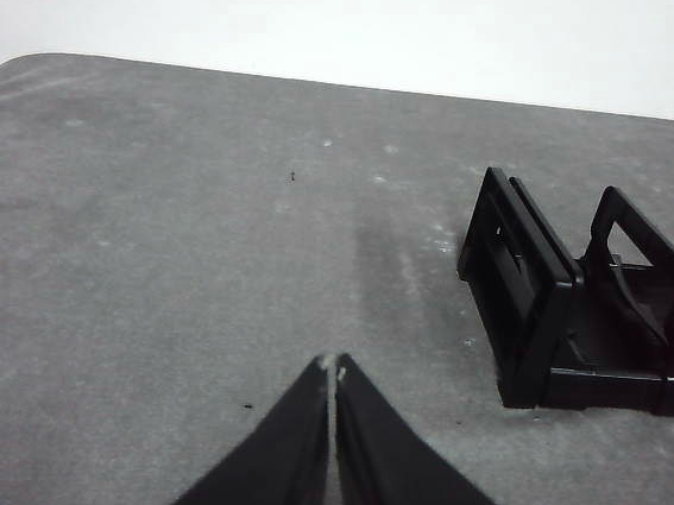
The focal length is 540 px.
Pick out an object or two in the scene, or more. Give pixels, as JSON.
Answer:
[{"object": "rack", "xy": [585, 302]}]

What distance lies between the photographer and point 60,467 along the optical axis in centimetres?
21.9

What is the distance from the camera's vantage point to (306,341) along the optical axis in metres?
0.294

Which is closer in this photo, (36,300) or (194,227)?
(36,300)

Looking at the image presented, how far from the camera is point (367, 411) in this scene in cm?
9.5

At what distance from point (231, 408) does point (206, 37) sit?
21.23 inches

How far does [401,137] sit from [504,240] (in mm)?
282

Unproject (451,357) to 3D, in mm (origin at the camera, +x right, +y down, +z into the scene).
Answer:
(62, 57, 298)

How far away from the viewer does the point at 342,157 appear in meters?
0.505

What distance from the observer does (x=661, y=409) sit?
10.92 inches

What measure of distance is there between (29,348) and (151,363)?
0.198 feet

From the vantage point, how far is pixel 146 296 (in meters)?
0.311

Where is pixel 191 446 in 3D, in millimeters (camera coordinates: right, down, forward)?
(-62, 83, 234)

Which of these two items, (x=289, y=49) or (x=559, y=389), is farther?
(x=289, y=49)

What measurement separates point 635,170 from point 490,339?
1.157ft

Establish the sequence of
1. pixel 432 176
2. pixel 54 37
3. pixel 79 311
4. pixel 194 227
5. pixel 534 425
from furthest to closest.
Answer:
pixel 54 37
pixel 432 176
pixel 194 227
pixel 79 311
pixel 534 425

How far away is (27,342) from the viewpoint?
0.272 metres

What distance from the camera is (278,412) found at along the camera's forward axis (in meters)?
0.095
